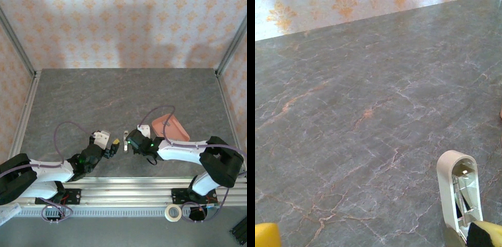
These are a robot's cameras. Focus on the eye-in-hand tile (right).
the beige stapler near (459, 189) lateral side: right
